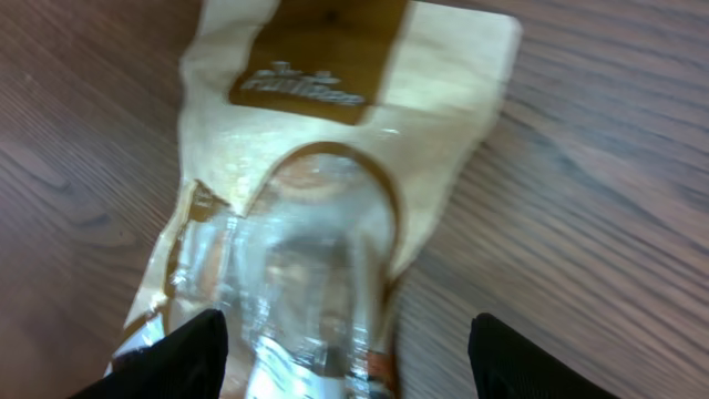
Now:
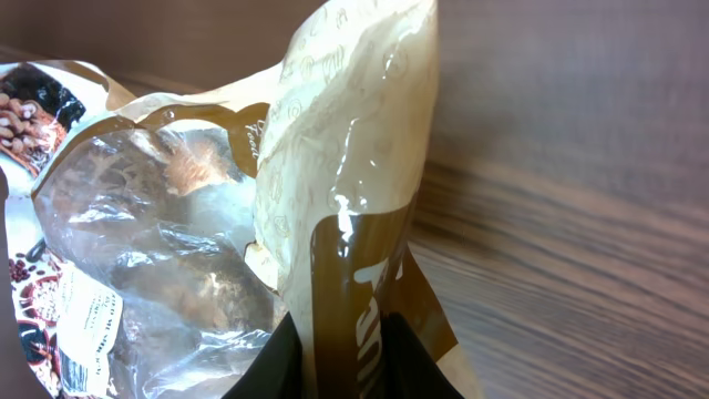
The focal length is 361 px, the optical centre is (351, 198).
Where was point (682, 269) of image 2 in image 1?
out of view
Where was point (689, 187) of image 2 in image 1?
out of view
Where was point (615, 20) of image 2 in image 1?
out of view
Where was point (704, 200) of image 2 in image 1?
out of view
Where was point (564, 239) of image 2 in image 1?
out of view
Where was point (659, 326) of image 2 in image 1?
out of view
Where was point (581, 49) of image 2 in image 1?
out of view
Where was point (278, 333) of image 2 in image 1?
on the gripper
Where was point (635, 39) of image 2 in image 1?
out of view
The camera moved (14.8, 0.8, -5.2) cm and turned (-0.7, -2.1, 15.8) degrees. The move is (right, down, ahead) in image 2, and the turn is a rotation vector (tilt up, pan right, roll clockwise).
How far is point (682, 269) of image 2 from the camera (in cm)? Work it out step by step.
Same point in image 1: out of view, so can't triangulate
Depth ~ 13.8 cm
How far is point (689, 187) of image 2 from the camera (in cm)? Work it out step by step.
Same point in image 1: out of view, so can't triangulate
Depth ~ 13.4 cm
